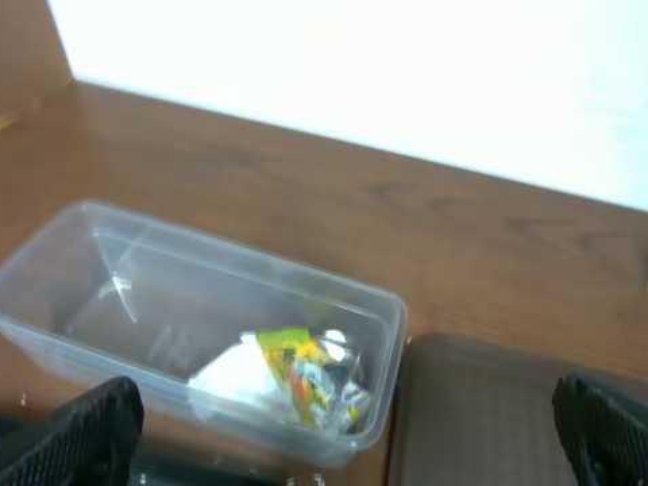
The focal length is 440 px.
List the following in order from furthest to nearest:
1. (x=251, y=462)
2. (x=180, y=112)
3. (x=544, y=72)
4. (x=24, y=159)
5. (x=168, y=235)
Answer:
(x=180, y=112) > (x=24, y=159) > (x=544, y=72) > (x=168, y=235) > (x=251, y=462)

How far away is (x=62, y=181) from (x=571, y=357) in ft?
2.09

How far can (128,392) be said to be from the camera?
0.09m

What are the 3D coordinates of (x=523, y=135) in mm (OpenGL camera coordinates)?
(278, 150, -594)

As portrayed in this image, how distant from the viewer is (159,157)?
61.4 centimetres

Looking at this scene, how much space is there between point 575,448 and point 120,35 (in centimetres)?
73.9

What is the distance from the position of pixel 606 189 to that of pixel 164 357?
2.067ft

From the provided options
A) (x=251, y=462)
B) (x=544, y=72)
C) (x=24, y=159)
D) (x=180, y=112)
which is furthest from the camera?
(x=180, y=112)

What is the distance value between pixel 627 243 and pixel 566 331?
20.4 cm

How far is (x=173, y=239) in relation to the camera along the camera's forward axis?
15.96 inches

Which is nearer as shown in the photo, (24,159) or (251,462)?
(251,462)

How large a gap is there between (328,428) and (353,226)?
0.947ft

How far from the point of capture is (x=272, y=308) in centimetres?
43.9

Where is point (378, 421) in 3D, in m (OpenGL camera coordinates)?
(0.038, -0.124, -0.303)

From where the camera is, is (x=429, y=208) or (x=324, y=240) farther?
(x=429, y=208)

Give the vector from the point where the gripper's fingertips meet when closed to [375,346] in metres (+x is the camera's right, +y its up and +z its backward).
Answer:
(0.044, -0.062, -0.310)

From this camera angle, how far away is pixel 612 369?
0.45m

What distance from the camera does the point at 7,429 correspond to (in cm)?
36.6

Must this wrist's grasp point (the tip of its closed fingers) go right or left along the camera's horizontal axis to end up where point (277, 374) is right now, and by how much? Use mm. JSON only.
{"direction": "left", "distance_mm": 44}

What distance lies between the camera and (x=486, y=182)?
64.0cm

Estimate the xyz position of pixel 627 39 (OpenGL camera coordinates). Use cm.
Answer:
(35.1, 23.6, -48.3)

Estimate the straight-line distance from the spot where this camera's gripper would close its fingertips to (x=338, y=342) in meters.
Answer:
0.35

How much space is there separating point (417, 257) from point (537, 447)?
238 millimetres

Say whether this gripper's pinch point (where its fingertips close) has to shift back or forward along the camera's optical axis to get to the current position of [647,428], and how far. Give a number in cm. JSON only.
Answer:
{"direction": "back", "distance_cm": 2.9}

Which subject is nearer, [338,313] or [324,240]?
[338,313]

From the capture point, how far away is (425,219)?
579mm

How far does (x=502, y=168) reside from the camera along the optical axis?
639 mm
